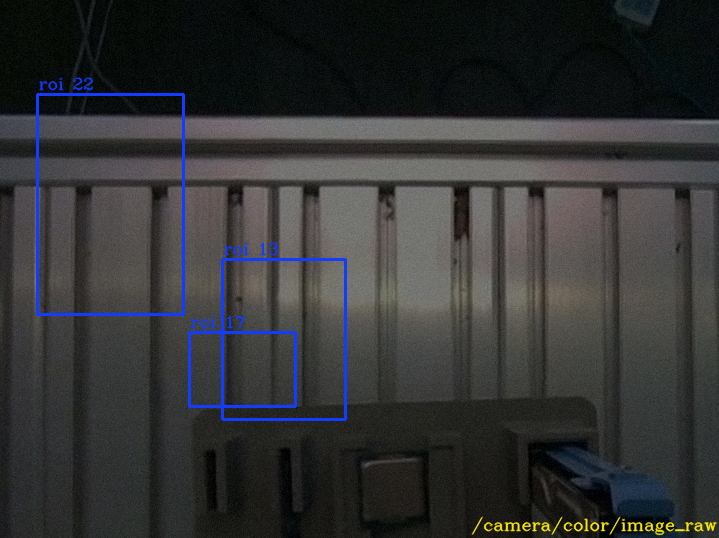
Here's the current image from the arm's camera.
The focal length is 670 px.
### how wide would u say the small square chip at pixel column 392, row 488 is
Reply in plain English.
Measured across, the small square chip at pixel column 392, row 488 comes to 3.1cm.

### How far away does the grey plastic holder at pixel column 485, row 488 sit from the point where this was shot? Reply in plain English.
In this image, the depth of the grey plastic holder at pixel column 485, row 488 is roughly 34.4cm.

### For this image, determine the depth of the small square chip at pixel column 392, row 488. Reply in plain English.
The small square chip at pixel column 392, row 488 sits 33.4cm from the camera.

